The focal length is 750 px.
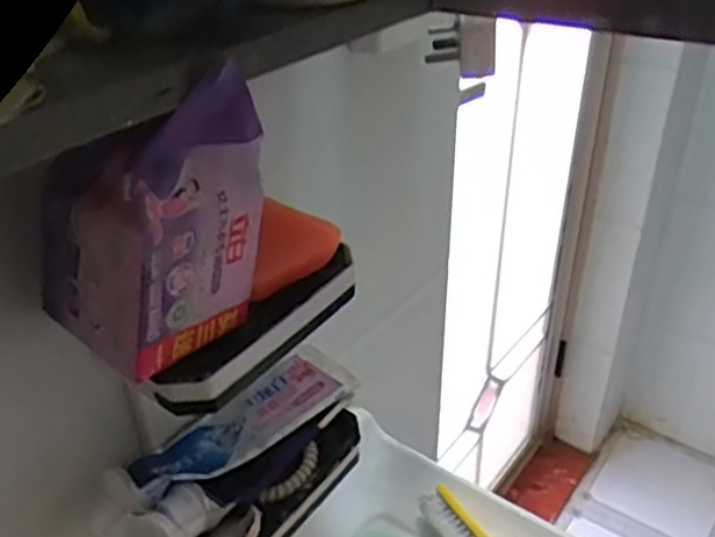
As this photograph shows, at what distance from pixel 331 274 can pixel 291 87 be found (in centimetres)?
17.2

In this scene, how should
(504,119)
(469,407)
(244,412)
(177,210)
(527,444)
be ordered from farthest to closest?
(527,444)
(469,407)
(504,119)
(244,412)
(177,210)

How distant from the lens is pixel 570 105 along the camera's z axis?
1.388 metres

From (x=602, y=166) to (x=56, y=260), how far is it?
1.297 m

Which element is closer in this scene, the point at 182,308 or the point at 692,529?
the point at 182,308

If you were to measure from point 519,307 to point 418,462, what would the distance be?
40.86 inches

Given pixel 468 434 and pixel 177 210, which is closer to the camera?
pixel 177 210

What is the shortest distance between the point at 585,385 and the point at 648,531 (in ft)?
1.109

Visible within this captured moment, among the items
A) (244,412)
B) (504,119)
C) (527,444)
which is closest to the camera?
(244,412)

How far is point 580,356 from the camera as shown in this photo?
1722 mm

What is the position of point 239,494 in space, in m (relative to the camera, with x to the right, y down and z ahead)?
(-0.067, 0.128, 0.426)

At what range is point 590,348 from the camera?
5.628ft

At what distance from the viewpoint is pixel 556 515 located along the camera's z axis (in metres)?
1.704

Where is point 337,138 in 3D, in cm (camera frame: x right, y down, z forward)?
(-1.5, -9.3, 53.8)

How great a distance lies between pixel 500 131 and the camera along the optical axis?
1096 mm

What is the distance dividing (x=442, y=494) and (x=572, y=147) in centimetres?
94.2

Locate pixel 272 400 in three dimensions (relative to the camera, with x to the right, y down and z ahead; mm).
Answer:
(-54, 83, 474)

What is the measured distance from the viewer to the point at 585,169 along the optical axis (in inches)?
56.31

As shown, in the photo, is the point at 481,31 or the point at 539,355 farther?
the point at 539,355

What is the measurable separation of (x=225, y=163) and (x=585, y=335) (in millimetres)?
1517

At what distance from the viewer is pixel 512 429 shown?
1.781 metres

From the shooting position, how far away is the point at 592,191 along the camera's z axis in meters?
1.473

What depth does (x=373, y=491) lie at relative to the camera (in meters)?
0.627
